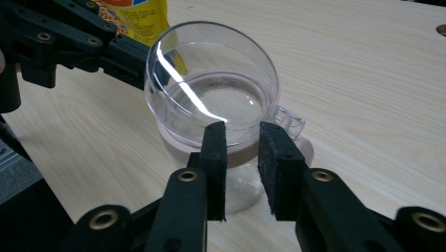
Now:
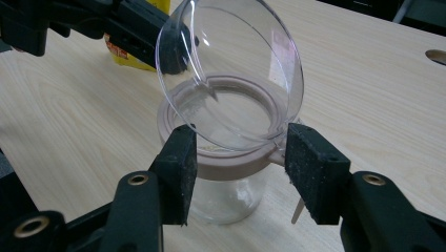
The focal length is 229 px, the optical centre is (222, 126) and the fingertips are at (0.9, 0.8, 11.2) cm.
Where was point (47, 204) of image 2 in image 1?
[71, 203]
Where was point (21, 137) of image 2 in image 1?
[45, 145]
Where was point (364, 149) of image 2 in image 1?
[369, 133]
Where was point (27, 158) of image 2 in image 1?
[52, 163]
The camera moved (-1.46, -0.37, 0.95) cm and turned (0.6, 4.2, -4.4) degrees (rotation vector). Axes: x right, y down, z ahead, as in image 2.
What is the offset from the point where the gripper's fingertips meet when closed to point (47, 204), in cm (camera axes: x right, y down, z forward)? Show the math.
Match in image 1: (71, 203)
Lens distortion: small
Corrected for the turn = (71, 203) rotated by (-0.6, -4.2, 4.4) degrees = (39, 197)
Disparity in x = 39 - 47 = -8 px, too small to triangulate
Depth by eye ≈ 19.3 cm
Right of the camera ≈ -14.9 cm
Down from the camera ≈ 6.6 cm
From the fingertips = (right, down, depth) - fingertips = (-14.9, 6.6, 19.3) - (0.9, 0.8, 11.2) = (-15.8, 5.8, 8.1) cm
If I closed now, would that point be between the fingertips? no
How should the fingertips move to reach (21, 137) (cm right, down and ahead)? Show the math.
Match in image 1: (45, 145)
Lens distortion: small
Corrected for the turn = (45, 145) rotated by (-0.6, -4.2, 4.4) degrees = (15, 134)
Disparity in x = 15 - 21 = -6 px, too small to triangulate
Depth by eye ≈ 24.0 cm
Right of the camera ≈ -21.3 cm
Down from the camera ≈ 1.1 cm
From the fingertips = (right, down, depth) - fingertips = (-21.3, 1.1, 24.0) - (0.9, 0.8, 11.2) = (-22.2, 0.3, 12.8) cm
If I closed now, would that point be between the fingertips? no
